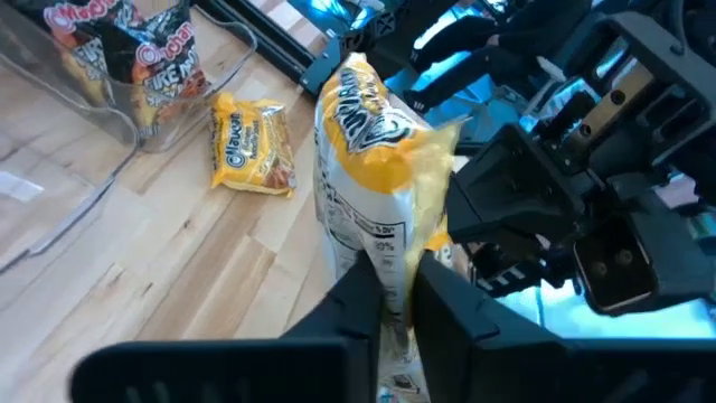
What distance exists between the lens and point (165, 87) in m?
0.378

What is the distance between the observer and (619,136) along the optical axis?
0.168 metres

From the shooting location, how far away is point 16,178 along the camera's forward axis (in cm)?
31.6

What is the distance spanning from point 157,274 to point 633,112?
15.13 inches

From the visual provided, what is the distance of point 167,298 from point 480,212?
0.304 m

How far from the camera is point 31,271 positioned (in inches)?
11.50

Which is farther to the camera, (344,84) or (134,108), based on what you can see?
(134,108)

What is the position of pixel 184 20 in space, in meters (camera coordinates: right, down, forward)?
(-0.190, -0.198, 0.384)

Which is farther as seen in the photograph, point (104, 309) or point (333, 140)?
point (104, 309)

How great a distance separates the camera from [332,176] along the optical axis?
0.090 meters

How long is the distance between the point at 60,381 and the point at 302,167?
1.150 ft

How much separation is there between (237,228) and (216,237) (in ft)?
0.091

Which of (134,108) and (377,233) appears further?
(134,108)

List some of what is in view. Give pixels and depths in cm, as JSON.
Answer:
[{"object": "packet", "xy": [369, 147], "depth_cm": 8.3}]

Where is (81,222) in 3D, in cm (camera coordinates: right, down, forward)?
(-25.8, 1.5, 33.0)

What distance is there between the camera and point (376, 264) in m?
0.087

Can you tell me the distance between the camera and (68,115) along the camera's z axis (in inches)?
14.45

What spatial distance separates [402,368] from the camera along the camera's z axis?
10.5 cm
